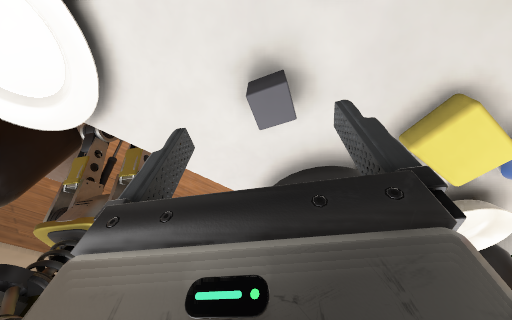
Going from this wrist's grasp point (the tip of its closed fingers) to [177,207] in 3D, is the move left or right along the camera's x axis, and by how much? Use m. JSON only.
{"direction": "left", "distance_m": 0.029}

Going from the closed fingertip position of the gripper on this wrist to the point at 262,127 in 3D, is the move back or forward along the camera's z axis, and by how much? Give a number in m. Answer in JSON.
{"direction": "forward", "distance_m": 0.102}

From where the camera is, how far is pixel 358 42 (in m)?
0.234

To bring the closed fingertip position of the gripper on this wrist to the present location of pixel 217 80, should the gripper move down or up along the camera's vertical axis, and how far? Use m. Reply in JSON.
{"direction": "up", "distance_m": 0.082}

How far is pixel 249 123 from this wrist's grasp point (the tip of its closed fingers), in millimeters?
159

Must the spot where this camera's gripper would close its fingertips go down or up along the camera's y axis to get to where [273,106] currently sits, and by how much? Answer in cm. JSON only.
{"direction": "up", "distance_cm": 3.8}

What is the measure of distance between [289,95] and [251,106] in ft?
0.151

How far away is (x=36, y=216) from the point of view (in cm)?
212.0

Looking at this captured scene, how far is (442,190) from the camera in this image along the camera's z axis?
6.9cm

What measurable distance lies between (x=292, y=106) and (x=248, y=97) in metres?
0.053

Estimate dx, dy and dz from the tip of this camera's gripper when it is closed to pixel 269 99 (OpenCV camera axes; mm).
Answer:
(14, -45, 79)

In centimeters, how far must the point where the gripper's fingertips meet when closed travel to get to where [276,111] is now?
9.7

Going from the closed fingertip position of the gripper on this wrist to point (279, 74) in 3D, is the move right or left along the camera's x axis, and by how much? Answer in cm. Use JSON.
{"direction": "right", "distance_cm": 2.7}

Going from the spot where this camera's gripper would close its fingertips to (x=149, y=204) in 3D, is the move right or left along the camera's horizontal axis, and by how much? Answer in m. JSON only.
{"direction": "left", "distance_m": 0.041}

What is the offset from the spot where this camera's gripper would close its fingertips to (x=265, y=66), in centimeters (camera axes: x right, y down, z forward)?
(1.0, -9.5, 10.3)

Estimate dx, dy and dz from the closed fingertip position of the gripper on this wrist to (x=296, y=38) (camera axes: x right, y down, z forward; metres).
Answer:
(0.046, -0.119, 0.083)

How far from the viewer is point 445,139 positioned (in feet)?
0.879

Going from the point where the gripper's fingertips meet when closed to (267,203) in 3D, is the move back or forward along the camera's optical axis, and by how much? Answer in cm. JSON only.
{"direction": "back", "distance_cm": 8.8}

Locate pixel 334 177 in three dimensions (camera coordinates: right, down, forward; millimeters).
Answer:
(128, 29, 321)

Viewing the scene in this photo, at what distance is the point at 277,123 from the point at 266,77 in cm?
6.1
